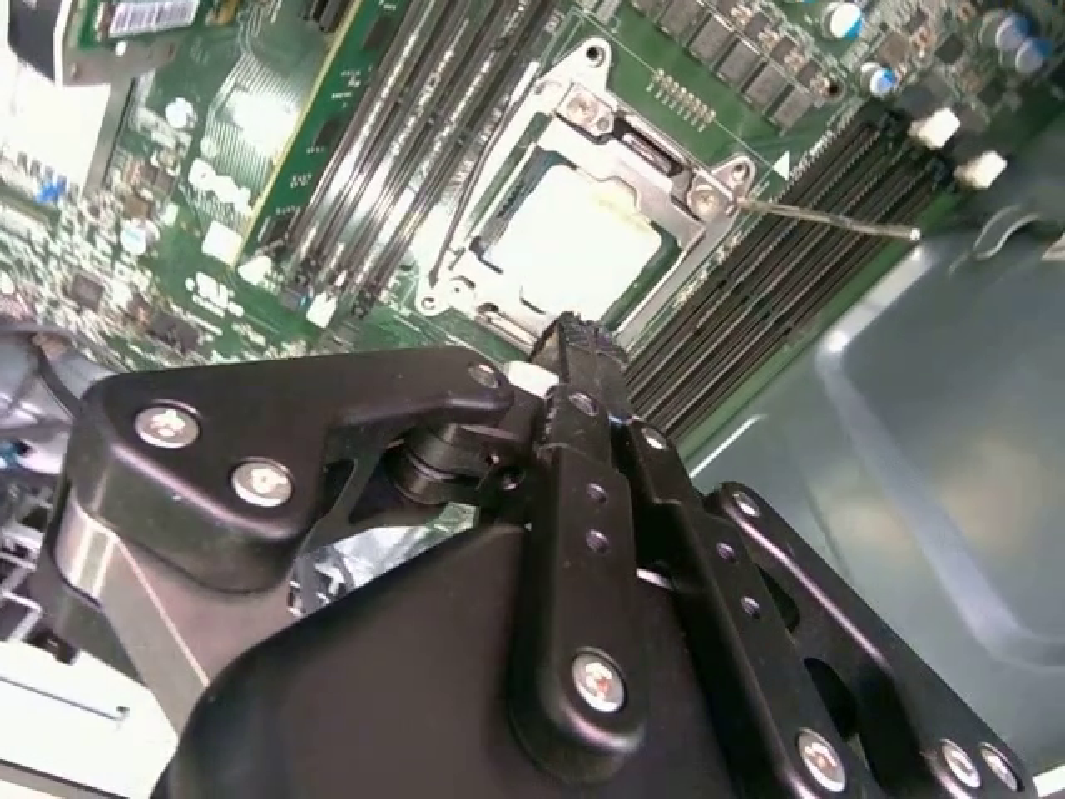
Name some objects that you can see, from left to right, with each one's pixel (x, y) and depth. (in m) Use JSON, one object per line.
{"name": "green motherboard", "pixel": [300, 177], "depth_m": 0.188}
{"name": "green RAM module", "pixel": [358, 47], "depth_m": 0.165}

